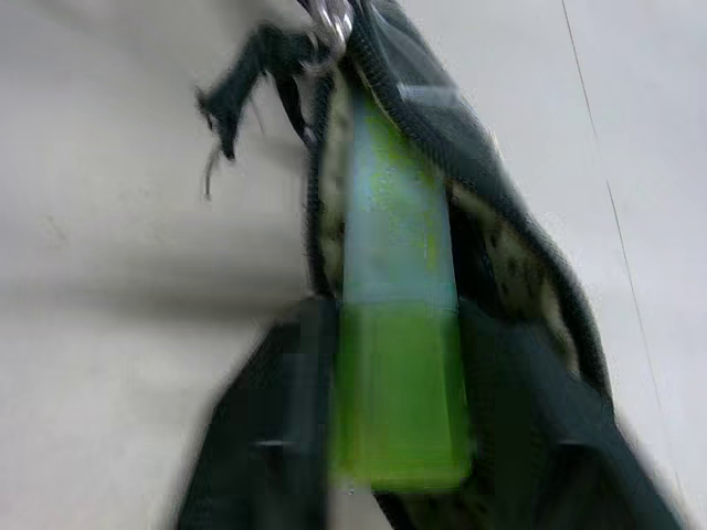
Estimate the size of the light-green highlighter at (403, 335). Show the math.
Physical span ~ 7.5 cm
Edges: (400, 490), (408, 145)
Span in the image = sqrt((408 - 400)**2 + (490 - 145)**2) = 345 px
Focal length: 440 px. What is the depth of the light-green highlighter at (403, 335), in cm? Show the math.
Depth = focal length * physical span / span in the image = 440 * 7.5 / 345 = 9.6 cm
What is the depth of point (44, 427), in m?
0.116
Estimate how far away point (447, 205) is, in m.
0.109
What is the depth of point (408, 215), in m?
0.099
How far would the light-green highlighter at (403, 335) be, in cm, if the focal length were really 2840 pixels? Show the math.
Depth = focal length * physical span / span in the image = 2840 * 7.5 / 345 = 61.7 cm
